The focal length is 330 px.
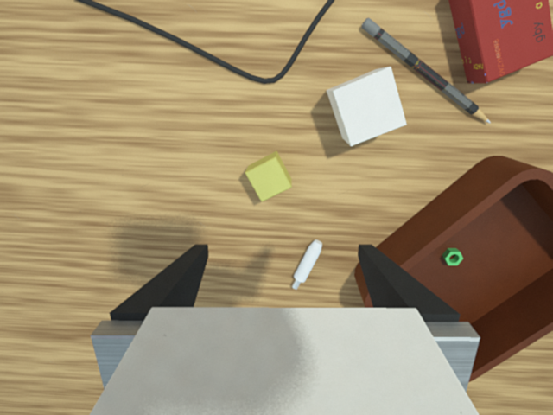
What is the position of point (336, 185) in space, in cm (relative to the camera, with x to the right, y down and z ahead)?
(4.9, -1.8, 27.2)

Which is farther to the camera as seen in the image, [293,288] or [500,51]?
[293,288]

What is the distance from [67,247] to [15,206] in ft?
0.177

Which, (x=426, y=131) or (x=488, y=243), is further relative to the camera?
(x=488, y=243)

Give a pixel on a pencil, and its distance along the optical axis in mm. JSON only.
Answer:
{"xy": [422, 68], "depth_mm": 234}

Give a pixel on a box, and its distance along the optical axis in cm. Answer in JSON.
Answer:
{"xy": [501, 35], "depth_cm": 20.9}

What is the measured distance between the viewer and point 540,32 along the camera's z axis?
20.7cm

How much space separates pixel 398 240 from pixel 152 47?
238 millimetres

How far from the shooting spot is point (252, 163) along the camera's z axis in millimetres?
265

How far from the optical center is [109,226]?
292 millimetres

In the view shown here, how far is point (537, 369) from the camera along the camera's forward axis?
0.330m

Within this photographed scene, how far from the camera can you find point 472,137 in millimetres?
256

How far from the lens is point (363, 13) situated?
0.755 feet

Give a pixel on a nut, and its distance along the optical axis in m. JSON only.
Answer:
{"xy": [454, 259], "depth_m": 0.285}

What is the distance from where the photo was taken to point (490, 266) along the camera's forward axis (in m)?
0.290

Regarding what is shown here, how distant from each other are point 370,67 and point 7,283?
0.373 metres

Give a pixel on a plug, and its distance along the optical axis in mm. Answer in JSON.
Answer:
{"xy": [307, 263], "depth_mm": 286}

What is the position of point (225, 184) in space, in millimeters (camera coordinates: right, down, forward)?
(-42, -19, 275)

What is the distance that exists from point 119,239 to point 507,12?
0.330 m

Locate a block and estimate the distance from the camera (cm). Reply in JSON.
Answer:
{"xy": [269, 176], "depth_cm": 24.5}

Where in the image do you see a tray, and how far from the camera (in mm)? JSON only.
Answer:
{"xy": [491, 252], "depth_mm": 285}

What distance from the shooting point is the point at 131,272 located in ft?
1.007

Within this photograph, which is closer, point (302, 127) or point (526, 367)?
point (302, 127)
